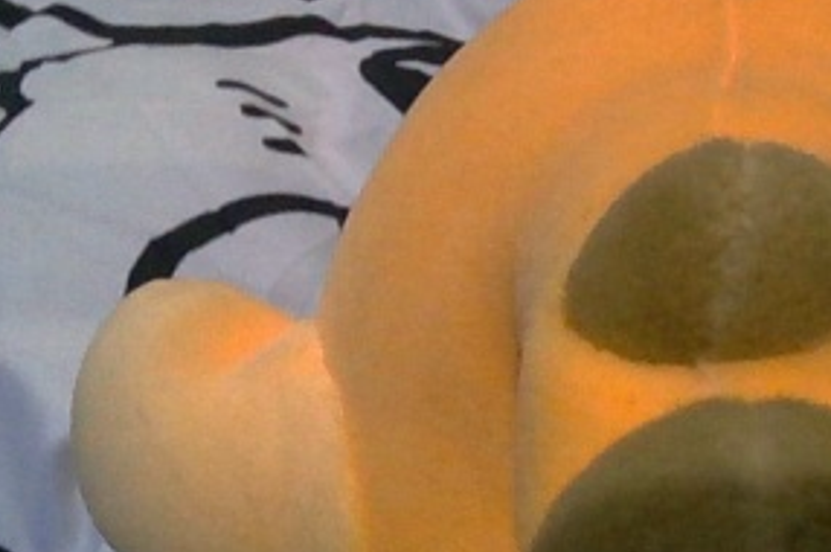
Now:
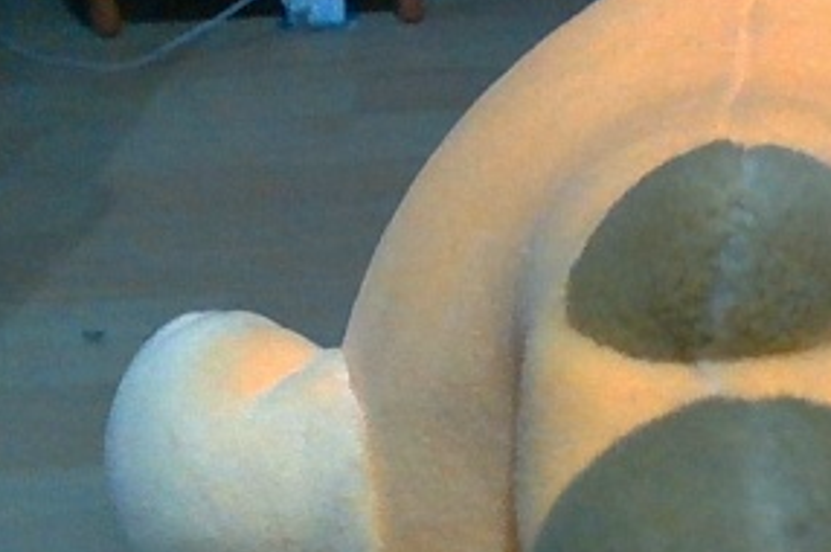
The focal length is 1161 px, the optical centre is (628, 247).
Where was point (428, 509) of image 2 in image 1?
moved
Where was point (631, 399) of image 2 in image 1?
moved
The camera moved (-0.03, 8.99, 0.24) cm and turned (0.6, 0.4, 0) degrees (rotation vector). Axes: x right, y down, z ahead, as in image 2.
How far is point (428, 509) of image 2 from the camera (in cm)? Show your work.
Same point in image 1: it moved, so can't triangulate
Depth by eye ≈ 11.7 cm
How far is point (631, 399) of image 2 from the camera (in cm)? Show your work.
Same point in image 1: it moved, so can't triangulate
Depth by eye ≈ 6.8 cm
